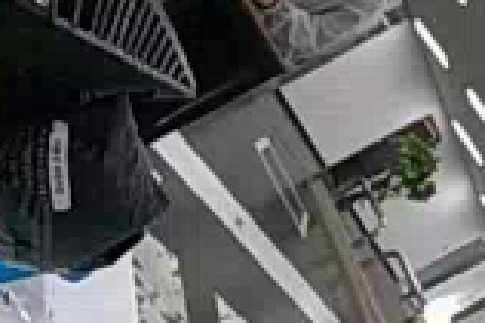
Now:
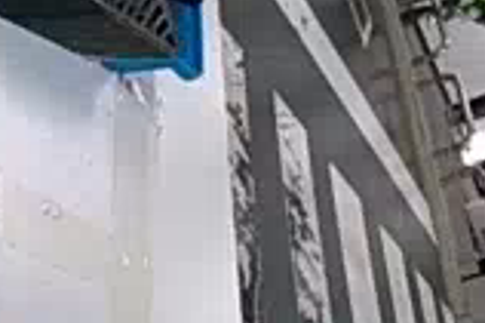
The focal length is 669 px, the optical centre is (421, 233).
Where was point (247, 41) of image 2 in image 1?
[181, 249]
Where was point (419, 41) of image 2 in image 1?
[356, 224]
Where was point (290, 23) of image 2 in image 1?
[224, 225]
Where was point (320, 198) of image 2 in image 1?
out of view
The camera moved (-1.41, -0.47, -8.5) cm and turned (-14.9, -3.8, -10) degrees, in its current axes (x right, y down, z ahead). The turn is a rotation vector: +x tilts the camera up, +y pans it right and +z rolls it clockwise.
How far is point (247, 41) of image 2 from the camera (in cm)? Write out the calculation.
Match in image 1: (181, 249)
Lens distortion: small
Without the rotation = (181, 249) rotated by (14.9, 3.8, 10) degrees = (239, 35)
Shift in x = 239 - 247 = -8 px, too small to triangulate
Depth ≈ 334.3 cm
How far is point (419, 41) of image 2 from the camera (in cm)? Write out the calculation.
Match in image 1: (356, 224)
Lens distortion: small
Without the rotation = (356, 224) rotated by (14.9, 3.8, 10) degrees = (417, 39)
Shift in x = 417 - 419 = -2 px, too small to triangulate
Depth ≈ 883.9 cm
